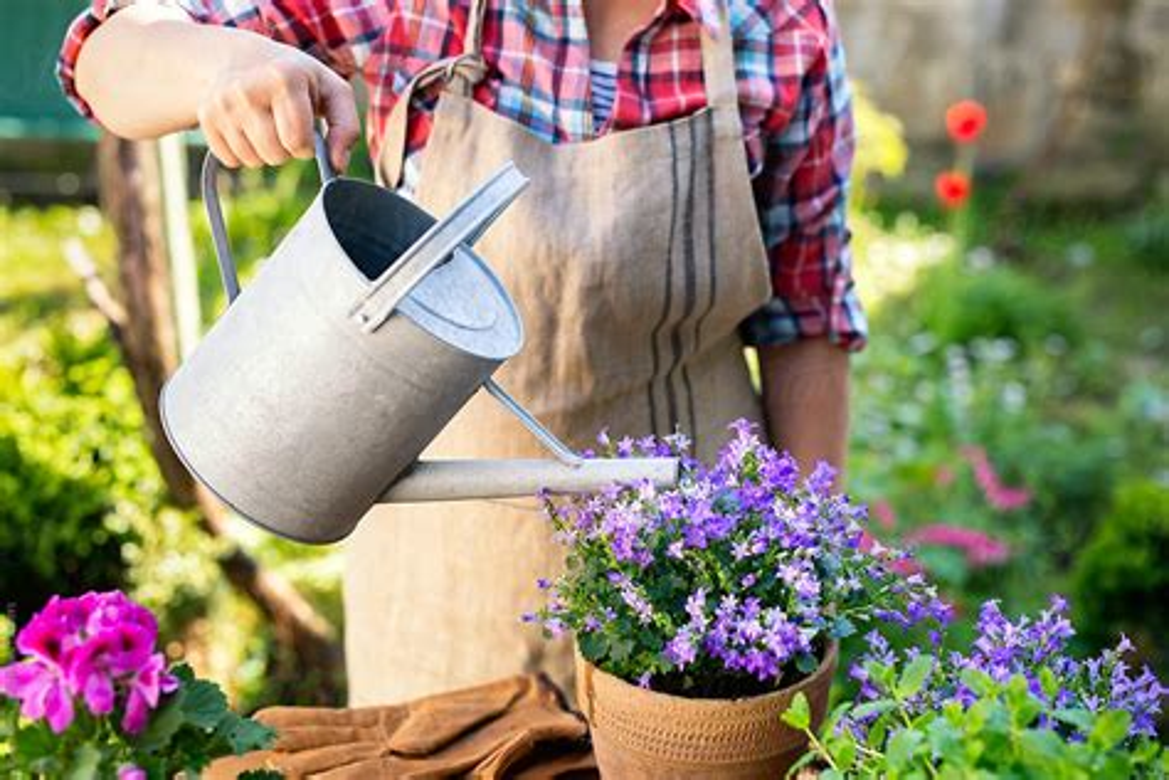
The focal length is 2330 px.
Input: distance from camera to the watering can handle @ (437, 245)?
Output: It's roughly 1.438 meters from the lens.
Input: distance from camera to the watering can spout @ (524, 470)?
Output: It's roughly 1.573 meters from the lens.
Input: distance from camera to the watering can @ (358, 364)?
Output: It's roughly 1.480 meters from the lens.
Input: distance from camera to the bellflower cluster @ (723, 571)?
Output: It's roughly 1.512 meters from the lens.
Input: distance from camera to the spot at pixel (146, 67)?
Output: It's roughly 1.766 meters from the lens.
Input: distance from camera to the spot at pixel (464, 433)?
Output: It's roughly 2.008 meters from the lens.
